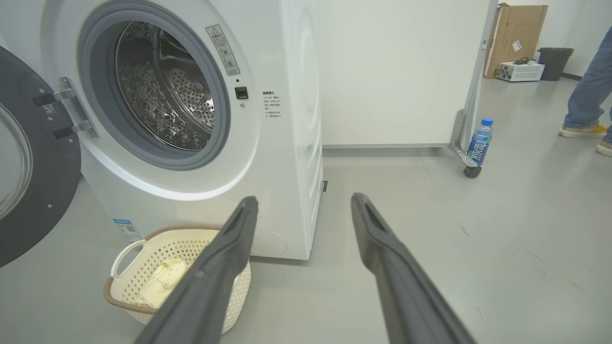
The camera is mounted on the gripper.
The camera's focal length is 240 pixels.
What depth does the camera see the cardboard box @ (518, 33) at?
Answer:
2207 millimetres or so.
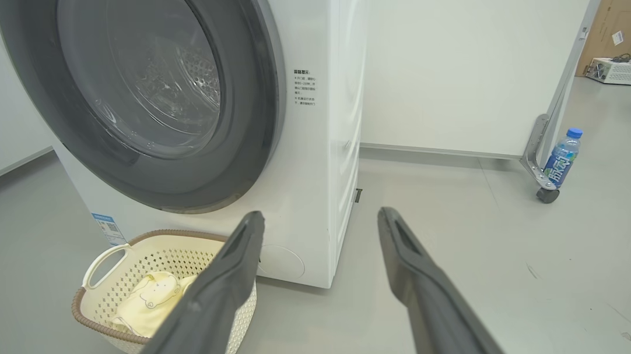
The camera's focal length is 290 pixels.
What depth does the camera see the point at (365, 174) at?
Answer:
1043 millimetres or so.
